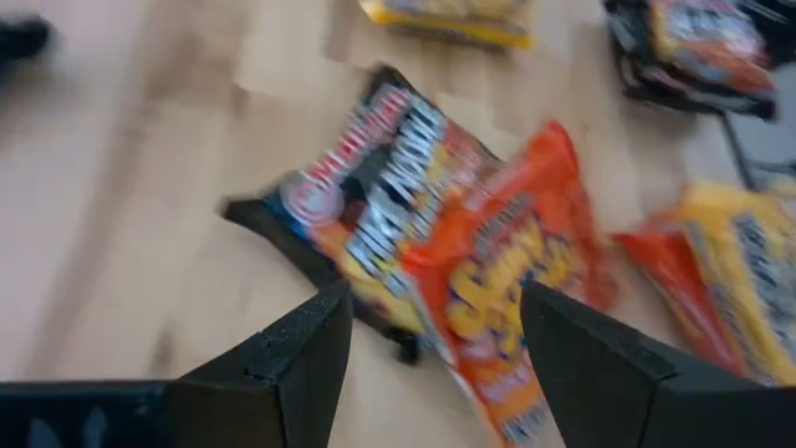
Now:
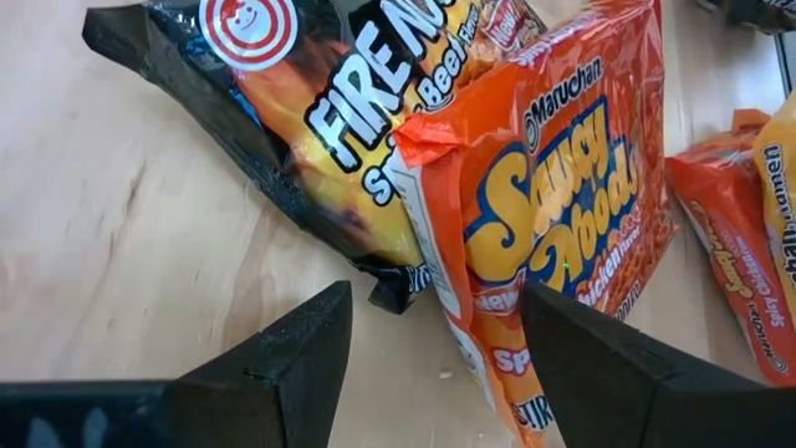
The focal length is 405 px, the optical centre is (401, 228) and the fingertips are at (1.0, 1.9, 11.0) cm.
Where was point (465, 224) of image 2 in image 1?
[442, 306]
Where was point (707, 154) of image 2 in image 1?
[653, 227]
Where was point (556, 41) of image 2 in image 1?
[493, 187]
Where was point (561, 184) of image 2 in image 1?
[507, 274]
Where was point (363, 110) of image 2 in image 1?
[380, 240]
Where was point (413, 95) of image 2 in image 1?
[409, 227]
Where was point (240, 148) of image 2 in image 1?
[307, 268]
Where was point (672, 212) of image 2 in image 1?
[627, 274]
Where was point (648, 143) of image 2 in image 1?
[580, 233]
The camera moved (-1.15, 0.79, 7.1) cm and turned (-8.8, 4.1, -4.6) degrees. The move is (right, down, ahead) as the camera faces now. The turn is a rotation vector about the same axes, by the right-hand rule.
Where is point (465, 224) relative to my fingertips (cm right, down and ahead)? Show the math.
Match in image 1: (442, 306)
Lens distortion: small
Without the rotation = (442, 306) rotated by (8.8, -4.1, 4.6) degrees = (409, 245)
Parallax in x = 409 − 465 = -56 px
Pixels from centre = 409 − 401 = 8 px
Depth = (focal length × move right − pixels from centre × move ahead) ÷ parallax = (405 × (-1.15) − 8 × 7.1) ÷ (-56) = (-465.75 − 56.8) ÷ (-56) = -522.55 ÷ (-56) = 9.3 cm
Right of the camera = (x − centre x) × depth ÷ focal length = (465 − 401) × 9.3 ÷ 405 = 1.5 cm
Down from the camera = (y − centre y) × depth ÷ focal length = (224 − 228) × 9.3 ÷ 405 = -0.1 cm
Offset = (right, down, depth) − fingertips = (1.5, -0.1, 9.3) − (1.0, 1.9, 11.0) = (0.5, -2.0, -1.7) cm
Between the fingers? no
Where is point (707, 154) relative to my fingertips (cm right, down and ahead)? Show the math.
Match in image 1: (653, 227)
Lens distortion: small
Without the rotation = (653, 227) rotated by (8.8, -4.1, 4.6) degrees = (618, 184)
Parallax in x = 618 − 707 = -89 px
Pixels from centre = 618 − 401 = 217 px
Depth = (focal length × move right − pixels from centre × move ahead) ÷ parallax = (405 × (-1.15) − 217 × 7.1) ÷ (-89) = (-465.75 − 1540.7) ÷ (-89) = -2006.45 ÷ (-89) = 22.5 cm
Right of the camera ≈ 17.2 cm
Down from the camera ≈ -4.2 cm
Offset = (right, down, depth) − fingertips = (17.2, -4.2, 22.5) − (1.0, 1.9, 11.0) = (16.2, -6.1, 11.5) cm
Between the fingers? no
